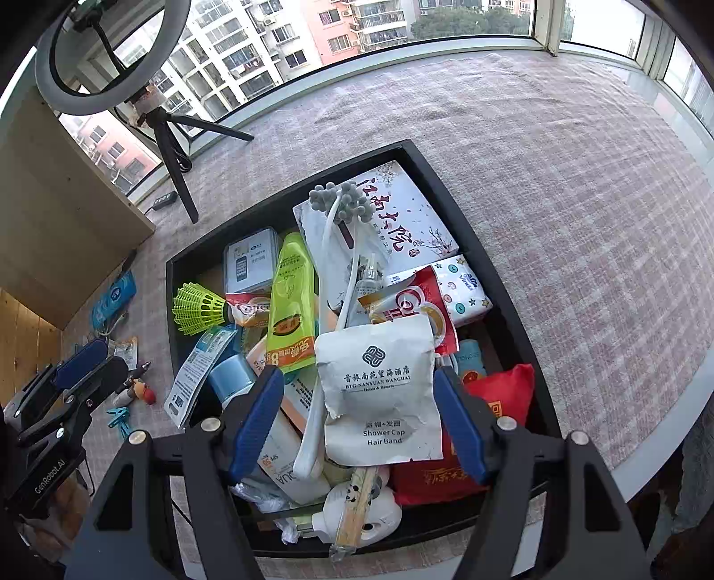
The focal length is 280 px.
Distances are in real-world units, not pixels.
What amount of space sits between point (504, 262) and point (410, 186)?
11.6cm

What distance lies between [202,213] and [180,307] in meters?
0.186

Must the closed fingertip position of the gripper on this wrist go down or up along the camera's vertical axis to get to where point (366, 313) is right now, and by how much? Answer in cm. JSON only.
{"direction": "up", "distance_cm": 2.4}

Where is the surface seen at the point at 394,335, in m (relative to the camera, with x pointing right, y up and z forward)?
(0.023, -0.024, 0.167)

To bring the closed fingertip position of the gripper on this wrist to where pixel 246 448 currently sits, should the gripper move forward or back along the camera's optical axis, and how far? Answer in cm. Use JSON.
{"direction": "back", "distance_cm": 6.3}

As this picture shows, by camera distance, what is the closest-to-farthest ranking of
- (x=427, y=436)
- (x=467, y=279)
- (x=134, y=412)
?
(x=427, y=436) < (x=467, y=279) < (x=134, y=412)

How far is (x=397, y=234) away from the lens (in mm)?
229

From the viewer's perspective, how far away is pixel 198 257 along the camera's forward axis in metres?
0.291

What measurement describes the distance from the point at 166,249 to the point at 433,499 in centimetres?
47.3

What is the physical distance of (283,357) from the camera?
0.606ft

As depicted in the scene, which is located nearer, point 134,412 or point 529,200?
point 529,200

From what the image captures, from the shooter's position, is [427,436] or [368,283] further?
[368,283]

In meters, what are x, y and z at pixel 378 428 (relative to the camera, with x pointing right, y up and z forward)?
(0.013, -0.081, 0.156)

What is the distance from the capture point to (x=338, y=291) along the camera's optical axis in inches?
8.90

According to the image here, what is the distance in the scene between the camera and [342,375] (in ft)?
0.535

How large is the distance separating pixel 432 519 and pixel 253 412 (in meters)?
0.184

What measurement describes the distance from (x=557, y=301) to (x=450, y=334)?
14.4 centimetres

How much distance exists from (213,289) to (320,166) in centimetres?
20.6

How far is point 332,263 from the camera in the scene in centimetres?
23.4

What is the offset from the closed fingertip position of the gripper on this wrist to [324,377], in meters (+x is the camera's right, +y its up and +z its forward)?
(-0.022, -0.014, 0.036)

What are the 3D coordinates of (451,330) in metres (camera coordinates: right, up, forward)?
(0.060, -0.021, 0.168)

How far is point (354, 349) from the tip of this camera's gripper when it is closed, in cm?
3.8

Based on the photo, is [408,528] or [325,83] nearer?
[408,528]

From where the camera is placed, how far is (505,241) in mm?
244

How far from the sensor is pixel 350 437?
156 millimetres

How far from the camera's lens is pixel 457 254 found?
221mm

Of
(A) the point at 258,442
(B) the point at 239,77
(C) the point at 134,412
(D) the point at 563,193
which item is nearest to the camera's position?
(A) the point at 258,442
